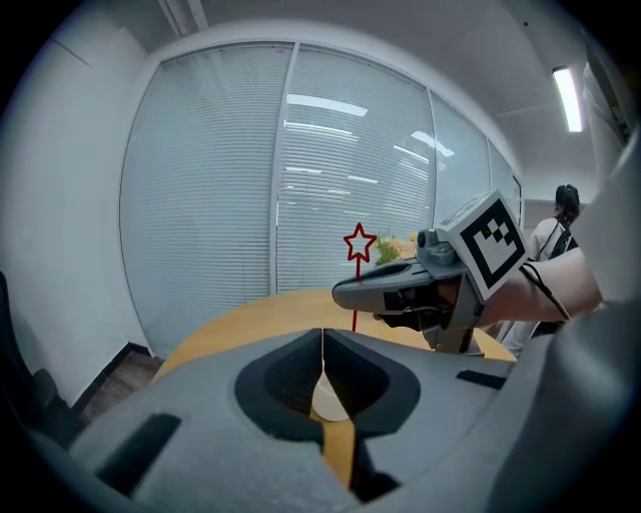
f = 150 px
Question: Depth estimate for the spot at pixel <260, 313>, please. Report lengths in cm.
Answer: ~46.1 centimetres

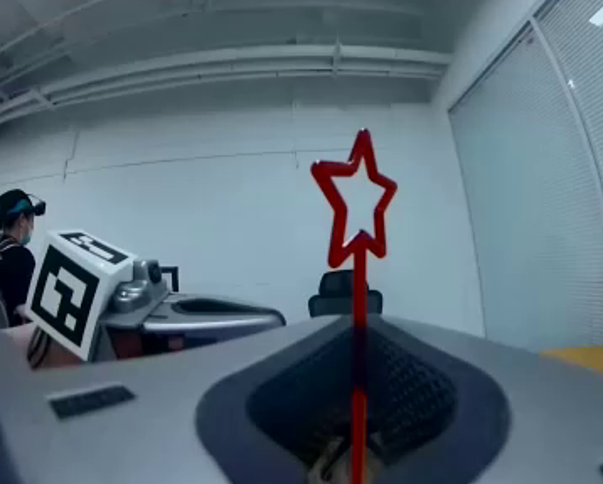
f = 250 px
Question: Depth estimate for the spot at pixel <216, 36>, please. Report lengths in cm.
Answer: ~202.8 centimetres

